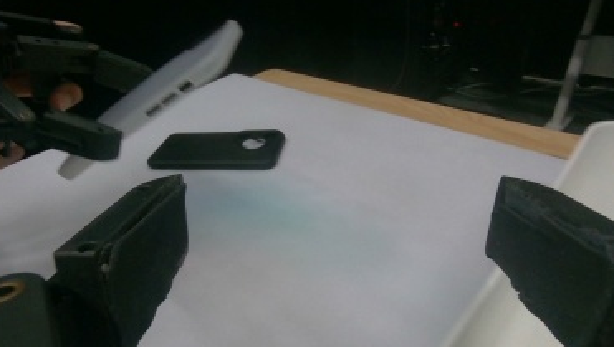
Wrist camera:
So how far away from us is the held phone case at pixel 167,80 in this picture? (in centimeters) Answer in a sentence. From where the picture was taken, the held phone case at pixel 167,80 is about 20.6 centimeters away.
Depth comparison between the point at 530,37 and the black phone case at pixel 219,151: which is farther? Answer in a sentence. Comparing the black phone case at pixel 219,151 and the point at 530,37, the more distant object is the point at 530,37.
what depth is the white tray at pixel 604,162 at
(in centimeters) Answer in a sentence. The depth of the white tray at pixel 604,162 is 25.6 centimeters.
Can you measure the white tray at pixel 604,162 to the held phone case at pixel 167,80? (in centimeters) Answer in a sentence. The estimated distance from the held phone case at pixel 167,80 to the white tray at pixel 604,162 is 29.9 centimeters.
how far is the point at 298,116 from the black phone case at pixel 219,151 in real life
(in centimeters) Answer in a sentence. A string stretched from the black phone case at pixel 219,151 to the point at 298,116 would measure 13.4 centimeters.
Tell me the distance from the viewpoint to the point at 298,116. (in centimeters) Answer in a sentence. The distance between the lens and the point at 298,116 is 51.8 centimeters.
